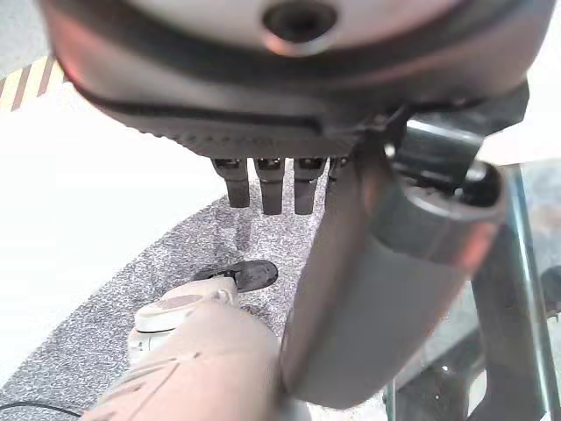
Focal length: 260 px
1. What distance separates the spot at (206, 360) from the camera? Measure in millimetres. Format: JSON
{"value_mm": 140}
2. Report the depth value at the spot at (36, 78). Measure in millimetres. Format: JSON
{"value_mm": 539}
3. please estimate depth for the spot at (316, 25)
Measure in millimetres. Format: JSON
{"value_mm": 46}
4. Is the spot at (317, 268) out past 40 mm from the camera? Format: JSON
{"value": true}
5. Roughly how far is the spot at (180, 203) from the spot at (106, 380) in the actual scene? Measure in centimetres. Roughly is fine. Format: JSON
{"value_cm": 37}
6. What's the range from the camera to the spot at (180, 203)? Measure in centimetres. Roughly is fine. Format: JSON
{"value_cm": 57}
